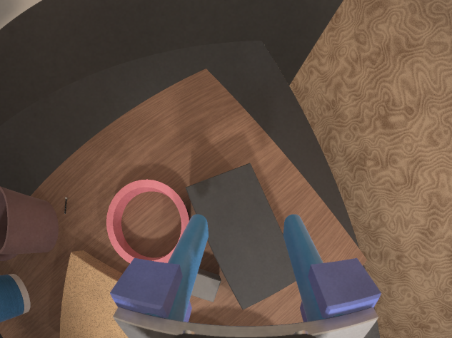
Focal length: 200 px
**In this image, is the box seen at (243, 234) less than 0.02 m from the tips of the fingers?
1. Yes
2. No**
2. No

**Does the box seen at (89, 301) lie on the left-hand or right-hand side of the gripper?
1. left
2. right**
1. left

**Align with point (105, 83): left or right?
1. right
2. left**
2. left

